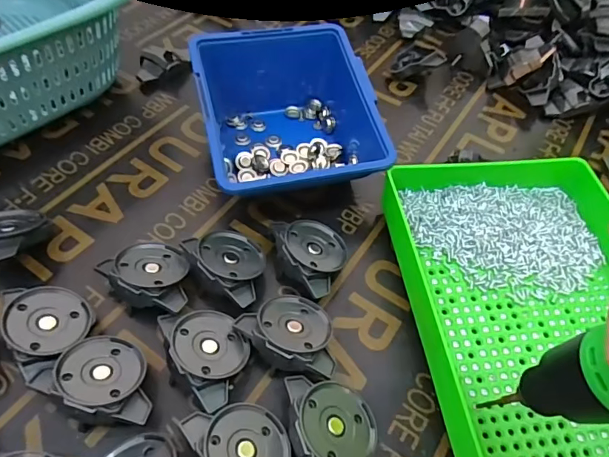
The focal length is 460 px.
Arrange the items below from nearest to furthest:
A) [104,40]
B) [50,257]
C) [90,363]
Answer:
1. [90,363]
2. [50,257]
3. [104,40]

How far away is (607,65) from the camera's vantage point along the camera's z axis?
16.44 inches

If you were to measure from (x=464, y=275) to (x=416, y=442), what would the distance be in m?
0.106

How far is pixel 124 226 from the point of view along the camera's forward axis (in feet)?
1.040

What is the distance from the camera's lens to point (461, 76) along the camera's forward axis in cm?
45.2

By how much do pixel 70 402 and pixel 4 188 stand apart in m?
0.209

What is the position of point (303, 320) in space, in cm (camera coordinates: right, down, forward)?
(-0.1, 5.3, 26.5)

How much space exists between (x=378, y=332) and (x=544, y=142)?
245mm

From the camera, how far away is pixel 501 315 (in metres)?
0.279

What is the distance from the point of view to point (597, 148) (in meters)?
0.403

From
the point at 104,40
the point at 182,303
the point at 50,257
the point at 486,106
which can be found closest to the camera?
the point at 182,303

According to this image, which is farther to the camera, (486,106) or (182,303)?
(486,106)

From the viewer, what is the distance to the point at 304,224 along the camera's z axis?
301 millimetres

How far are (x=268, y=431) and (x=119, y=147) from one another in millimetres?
245

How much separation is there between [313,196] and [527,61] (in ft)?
0.788

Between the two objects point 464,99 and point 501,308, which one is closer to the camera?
point 501,308

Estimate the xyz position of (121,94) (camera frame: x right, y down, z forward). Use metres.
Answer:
(-0.160, -0.117, 0.402)

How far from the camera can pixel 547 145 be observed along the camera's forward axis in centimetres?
39.8

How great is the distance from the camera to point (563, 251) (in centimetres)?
30.6

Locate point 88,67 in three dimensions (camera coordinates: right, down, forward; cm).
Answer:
(-16.2, -12.0, 34.5)

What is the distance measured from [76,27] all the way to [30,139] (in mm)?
99

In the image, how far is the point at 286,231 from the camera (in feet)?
0.961

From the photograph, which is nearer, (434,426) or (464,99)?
(434,426)
